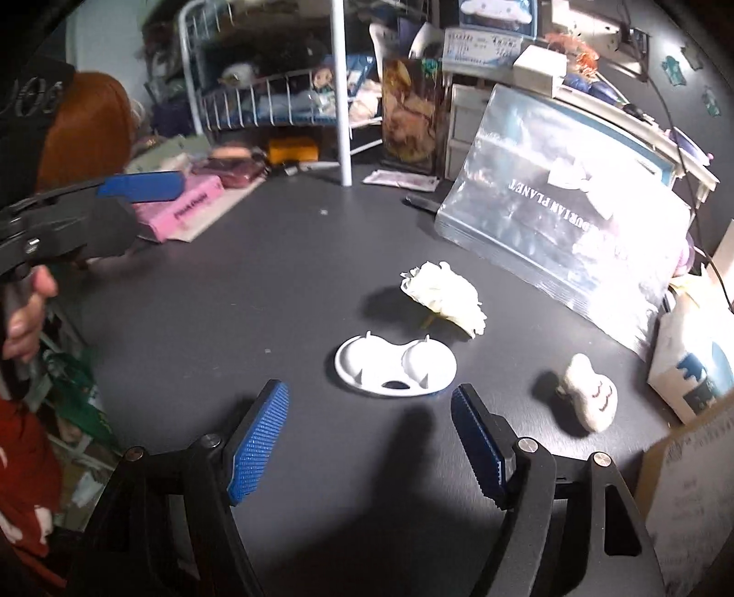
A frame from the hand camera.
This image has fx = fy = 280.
Input: What is the Euclidean distance between the off-white plush toy at pixel (592, 394) and point (240, 228)?
Output: Taking depth into account, the off-white plush toy at pixel (592, 394) and point (240, 228) are 0.314 meters apart.
Input: Can you tell how far the off-white plush toy at pixel (592, 394) is from the camera?
Output: The distance from the camera to the off-white plush toy at pixel (592, 394) is 0.109 meters.
Input: What's the distance to point (240, 228) from the camera position?
Output: Seen from the camera, point (240, 228) lies at a depth of 0.256 meters.
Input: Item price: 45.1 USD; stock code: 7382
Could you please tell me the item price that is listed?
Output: The listed item price is 45.1 USD.
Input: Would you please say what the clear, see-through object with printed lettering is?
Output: A plastic bag
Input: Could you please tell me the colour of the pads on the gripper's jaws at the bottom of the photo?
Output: Blue
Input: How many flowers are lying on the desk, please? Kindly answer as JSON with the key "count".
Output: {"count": 1}
Input: Depth-wise, which is further back, the dark grey desk at pixel (275, 285) or the cream-white fabric flower at pixel (447, 299)?
Output: Looking at the dark grey desk at pixel (275, 285) and the cream-white fabric flower at pixel (447, 299), the one further back is the dark grey desk.
